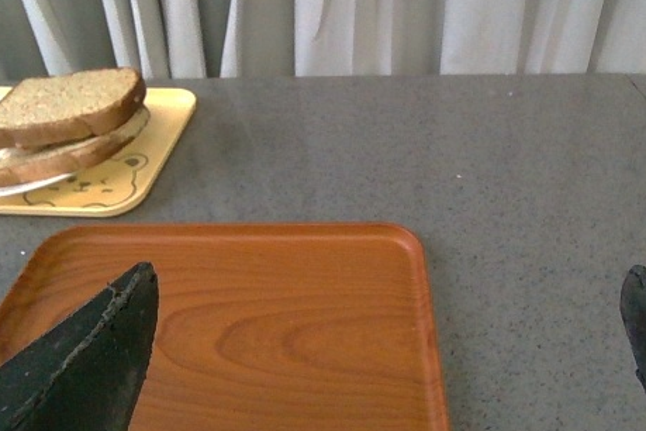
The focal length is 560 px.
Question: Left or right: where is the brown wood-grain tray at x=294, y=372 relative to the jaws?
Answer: Pretty sure it's left.

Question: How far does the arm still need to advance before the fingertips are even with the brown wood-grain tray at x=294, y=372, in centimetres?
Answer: Estimated 16.2 cm.

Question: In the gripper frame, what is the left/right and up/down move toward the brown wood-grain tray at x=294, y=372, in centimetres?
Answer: Go 4.0 cm left and 22.8 cm down.

